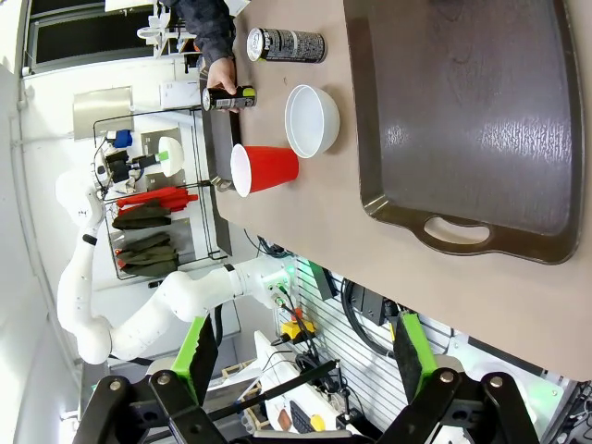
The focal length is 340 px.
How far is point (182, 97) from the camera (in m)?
3.662
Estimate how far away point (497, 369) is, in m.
0.451
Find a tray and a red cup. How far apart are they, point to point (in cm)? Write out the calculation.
Tray: pixel (467, 85), depth ≈ 28.9 cm
Red cup: pixel (260, 168), depth ≈ 57.1 cm
Gap in the image plane ≈ 24.1 cm
Depth gap = 57.1 − 28.9 = 28.2 cm
Straight-line distance = √(gap in the image plane² + depth gap²) = √(24.1² + 28.2²) = 37.1 cm
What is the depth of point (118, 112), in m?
3.330
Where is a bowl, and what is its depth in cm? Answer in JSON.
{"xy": [313, 122], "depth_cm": 53.9}
